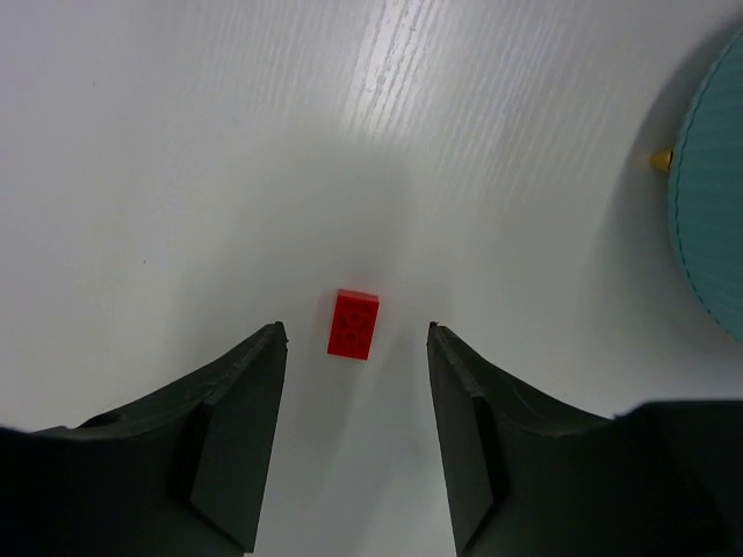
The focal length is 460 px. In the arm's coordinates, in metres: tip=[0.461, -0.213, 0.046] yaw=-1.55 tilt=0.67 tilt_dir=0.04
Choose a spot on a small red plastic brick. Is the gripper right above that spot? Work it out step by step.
Small red plastic brick: at (356, 308)
Where the gripper would land: (358, 314)
Error right in the picture ≈ -0.001 m
Error up in the picture ≈ 0.002 m
Picture right, in the arm's axes = (cos(yaw), sin(yaw)) = (cos(-1.55), sin(-1.55)) = (0.021, -1.000)
Picture up, in the arm's axes = (-sin(yaw), cos(yaw)) = (1.000, 0.021)
Move = error right × picture right + error up × picture up = -0.001 × (0.021, -1.000) + 0.002 × (1.000, 0.021) = (0.002, 0.001) m
New position = tip + move = (0.461, -0.213) + (0.002, 0.001) = (0.463, -0.212) m
Length of the move = √(0.002² + 0.001²) = 0.002 m
Lined up (within 0.02 m)? 0.002 < 0.02, so yes
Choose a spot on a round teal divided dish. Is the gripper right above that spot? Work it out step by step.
Round teal divided dish: at (705, 182)
Where the gripper would land: (358, 314)
Error right in the picture ≈ 0.108 m
Error up in the picture ≈ 0.049 m
Picture right, in the arm's axes = (cos(yaw), sin(yaw)) = (cos(-1.55), sin(-1.55)) = (0.021, -1.000)
Picture up, in the arm's axes = (-sin(yaw), cos(yaw)) = (1.000, 0.021)
Move = error right × picture right + error up × picture up = 0.108 × (0.021, -1.000) + 0.049 × (1.000, 0.021) = (0.051, -0.107) m
New position = tip + move = (0.461, -0.213) + (0.051, -0.107) = (0.512, -0.320) m
Length of the move = √(0.051² + (-0.107)²) = 0.119 m
Lined up (within 0.02 m)? 0.119 ≥ 0.02, so no
